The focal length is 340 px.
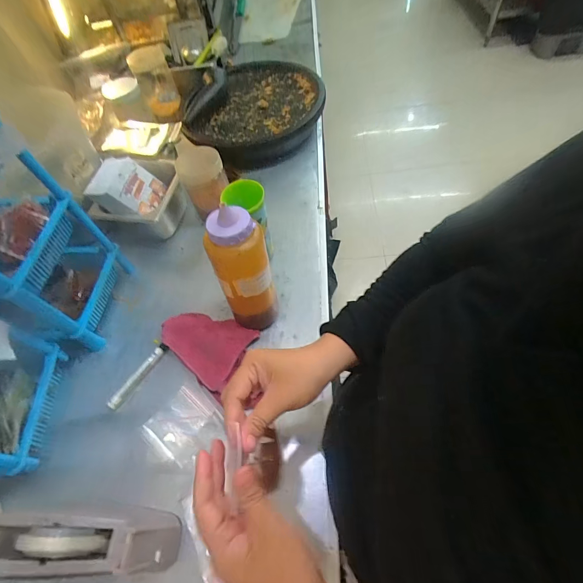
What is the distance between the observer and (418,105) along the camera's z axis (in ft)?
7.347

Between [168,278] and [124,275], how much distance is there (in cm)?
8.9

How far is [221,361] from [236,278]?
0.158m

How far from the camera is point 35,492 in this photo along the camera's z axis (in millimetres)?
499

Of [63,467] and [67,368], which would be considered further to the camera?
[67,368]

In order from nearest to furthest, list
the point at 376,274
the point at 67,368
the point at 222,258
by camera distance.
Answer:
the point at 222,258 → the point at 67,368 → the point at 376,274

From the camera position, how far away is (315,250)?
680 millimetres

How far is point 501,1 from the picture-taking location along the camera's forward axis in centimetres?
190.0

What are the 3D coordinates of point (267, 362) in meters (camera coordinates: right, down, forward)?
(-0.023, 0.068, 0.322)

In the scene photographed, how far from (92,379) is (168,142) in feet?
1.654

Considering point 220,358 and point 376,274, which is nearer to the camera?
point 220,358

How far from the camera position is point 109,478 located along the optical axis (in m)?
0.514

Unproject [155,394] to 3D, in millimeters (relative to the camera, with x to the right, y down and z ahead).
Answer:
(-230, 174, 568)

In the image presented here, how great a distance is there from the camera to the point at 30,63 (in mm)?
919

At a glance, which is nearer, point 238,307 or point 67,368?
point 238,307

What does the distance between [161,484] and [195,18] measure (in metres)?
1.135

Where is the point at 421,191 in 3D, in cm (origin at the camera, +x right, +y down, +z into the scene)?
(87.1, -66.9, 224.9)

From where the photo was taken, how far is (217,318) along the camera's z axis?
24.97 inches

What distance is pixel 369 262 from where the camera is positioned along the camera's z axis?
63.86 inches

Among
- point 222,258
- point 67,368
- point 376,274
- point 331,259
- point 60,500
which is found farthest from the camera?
point 376,274

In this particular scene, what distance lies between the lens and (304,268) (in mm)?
662

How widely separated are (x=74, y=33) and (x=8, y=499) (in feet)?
3.972

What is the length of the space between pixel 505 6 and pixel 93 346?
8.655ft
